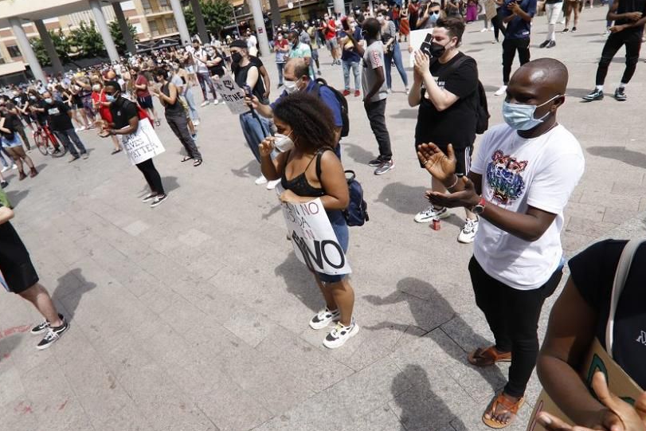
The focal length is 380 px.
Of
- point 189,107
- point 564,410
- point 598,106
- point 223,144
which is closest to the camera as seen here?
point 564,410

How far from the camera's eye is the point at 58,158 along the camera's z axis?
1117 cm

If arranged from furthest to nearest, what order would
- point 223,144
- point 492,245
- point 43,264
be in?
point 223,144 → point 43,264 → point 492,245

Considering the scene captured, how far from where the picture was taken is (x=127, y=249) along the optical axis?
534 centimetres

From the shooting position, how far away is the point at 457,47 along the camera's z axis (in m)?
3.64

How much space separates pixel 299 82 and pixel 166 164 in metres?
5.15

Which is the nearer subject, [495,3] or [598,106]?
[598,106]

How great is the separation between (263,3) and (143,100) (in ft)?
154

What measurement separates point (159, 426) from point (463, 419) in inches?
82.9

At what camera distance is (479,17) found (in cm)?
2374

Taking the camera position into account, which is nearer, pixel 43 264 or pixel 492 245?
pixel 492 245

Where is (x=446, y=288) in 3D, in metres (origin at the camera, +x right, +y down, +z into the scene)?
(1.09, 0.65, 3.52)

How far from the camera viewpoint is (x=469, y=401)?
2.58 m

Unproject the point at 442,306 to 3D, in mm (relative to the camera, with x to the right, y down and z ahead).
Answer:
(998, 760, 3338)

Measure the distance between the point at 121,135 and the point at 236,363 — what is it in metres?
4.46

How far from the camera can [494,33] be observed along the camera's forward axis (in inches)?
595

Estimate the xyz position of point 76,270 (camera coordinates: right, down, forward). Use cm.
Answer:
(-342, 75, 506)

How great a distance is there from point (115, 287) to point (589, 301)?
4732mm

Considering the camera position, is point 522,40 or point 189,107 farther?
point 189,107

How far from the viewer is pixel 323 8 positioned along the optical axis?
4629 cm

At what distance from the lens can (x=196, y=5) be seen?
1131 inches

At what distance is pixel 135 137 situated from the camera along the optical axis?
5.85m

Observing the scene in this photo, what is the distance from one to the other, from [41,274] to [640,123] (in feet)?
29.2
